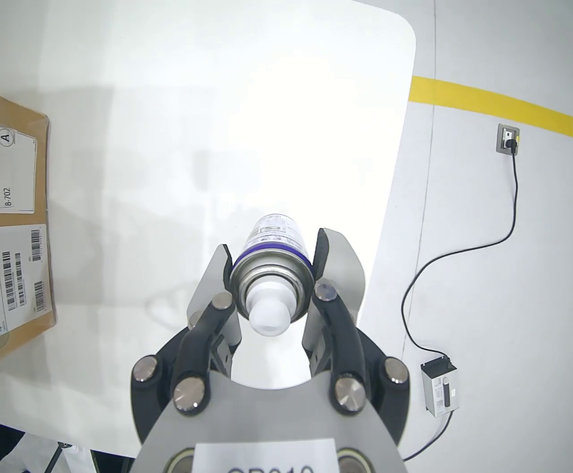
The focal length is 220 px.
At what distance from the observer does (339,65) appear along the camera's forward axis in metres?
0.213

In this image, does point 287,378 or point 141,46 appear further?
point 287,378

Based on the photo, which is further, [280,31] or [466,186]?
[466,186]

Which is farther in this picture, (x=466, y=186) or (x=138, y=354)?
(x=466, y=186)

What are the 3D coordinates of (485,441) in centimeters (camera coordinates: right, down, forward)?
(107.9, 107.2, 103.5)

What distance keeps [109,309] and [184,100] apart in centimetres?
23.9

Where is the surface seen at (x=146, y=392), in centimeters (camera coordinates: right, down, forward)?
(-4.1, 4.6, 6.4)

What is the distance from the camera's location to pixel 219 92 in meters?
0.211

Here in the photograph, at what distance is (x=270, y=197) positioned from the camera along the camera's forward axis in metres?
0.230

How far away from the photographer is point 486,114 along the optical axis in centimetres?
84.0

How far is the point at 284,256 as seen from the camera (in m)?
0.099

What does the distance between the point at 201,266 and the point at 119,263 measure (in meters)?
0.088

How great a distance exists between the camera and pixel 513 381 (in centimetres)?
98.9

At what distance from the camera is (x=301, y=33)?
0.205 metres

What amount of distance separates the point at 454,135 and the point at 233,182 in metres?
1.039

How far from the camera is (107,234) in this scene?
0.742 ft

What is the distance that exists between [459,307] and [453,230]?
33.5cm

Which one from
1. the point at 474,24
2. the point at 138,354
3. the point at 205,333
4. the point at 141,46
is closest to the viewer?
the point at 205,333

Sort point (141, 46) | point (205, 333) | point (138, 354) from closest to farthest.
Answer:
point (205, 333)
point (141, 46)
point (138, 354)

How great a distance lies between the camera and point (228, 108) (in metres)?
0.214

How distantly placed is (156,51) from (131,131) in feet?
0.273

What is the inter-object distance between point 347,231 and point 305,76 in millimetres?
168

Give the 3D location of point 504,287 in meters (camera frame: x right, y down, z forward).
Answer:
(0.997, 0.218, 0.923)
